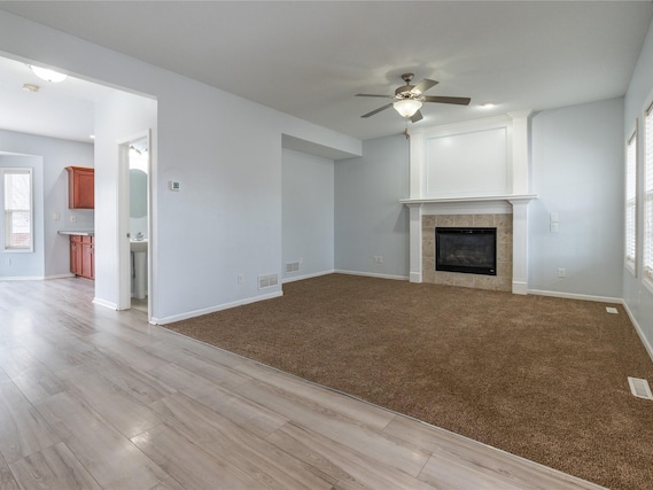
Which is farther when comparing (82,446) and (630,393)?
(630,393)

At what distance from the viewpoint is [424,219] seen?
253 inches

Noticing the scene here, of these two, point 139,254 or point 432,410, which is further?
point 139,254

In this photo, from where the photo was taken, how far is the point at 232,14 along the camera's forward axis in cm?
269

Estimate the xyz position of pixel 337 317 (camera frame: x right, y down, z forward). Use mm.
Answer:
(132, 864, 4037)

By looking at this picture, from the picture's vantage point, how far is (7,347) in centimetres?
291

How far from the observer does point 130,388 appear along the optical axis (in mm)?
2227

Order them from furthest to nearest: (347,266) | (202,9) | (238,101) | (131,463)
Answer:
(347,266) → (238,101) → (202,9) → (131,463)

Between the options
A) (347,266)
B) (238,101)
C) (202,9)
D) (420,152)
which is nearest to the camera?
(202,9)

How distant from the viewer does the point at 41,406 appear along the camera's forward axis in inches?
77.8

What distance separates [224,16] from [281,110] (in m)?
2.39

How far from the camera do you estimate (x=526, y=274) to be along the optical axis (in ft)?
17.8

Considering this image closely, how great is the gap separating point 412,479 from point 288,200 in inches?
218

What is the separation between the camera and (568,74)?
13.1 feet

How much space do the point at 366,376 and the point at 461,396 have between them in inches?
24.9

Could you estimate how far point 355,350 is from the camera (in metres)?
2.98

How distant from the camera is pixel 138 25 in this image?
111 inches

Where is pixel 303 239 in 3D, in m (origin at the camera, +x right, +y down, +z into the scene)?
(-0.48, -0.12, 6.86)

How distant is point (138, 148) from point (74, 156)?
2.85 m

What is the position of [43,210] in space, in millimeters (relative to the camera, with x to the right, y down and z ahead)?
(-5743, -698, 6579)

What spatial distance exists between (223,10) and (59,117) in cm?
445

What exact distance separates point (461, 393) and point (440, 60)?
3.19 metres

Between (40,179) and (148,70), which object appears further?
(40,179)
